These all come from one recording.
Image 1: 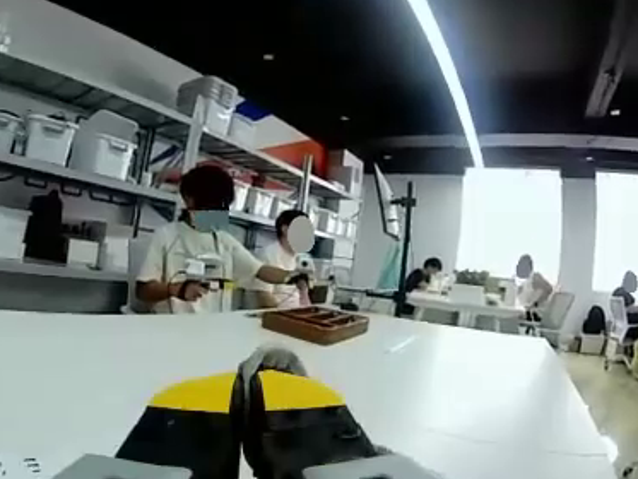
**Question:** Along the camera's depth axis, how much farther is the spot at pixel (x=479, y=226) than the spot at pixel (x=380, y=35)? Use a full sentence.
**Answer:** Seen from the camera, the spot at pixel (x=479, y=226) lies further off than the spot at pixel (x=380, y=35) by about 9.0ft.

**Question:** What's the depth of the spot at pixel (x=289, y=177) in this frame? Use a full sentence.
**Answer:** Looking through the camera, the spot at pixel (x=289, y=177) is about 12.1ft away.

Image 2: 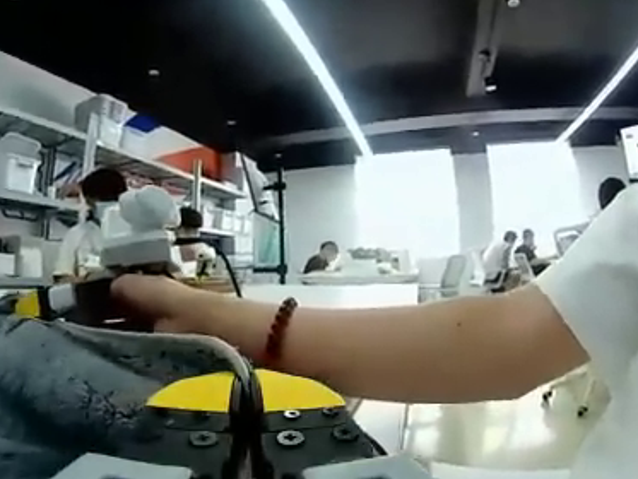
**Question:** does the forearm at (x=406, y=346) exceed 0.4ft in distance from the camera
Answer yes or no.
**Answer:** yes

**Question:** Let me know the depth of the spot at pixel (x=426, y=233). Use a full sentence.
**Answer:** The distance from the camera to the spot at pixel (x=426, y=233) is 19.0ft.

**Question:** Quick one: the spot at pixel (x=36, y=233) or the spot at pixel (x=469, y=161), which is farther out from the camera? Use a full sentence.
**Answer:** For the spot at pixel (x=469, y=161) versus the spot at pixel (x=36, y=233), the deeper object is the spot at pixel (x=469, y=161).

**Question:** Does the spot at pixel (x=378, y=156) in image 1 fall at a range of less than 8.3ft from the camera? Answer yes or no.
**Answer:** no

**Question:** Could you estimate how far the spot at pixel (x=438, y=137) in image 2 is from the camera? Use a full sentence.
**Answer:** From where the picture was taken, the spot at pixel (x=438, y=137) in image 2 is about 18.2ft away.

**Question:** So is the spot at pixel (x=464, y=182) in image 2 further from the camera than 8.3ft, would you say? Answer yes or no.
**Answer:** yes

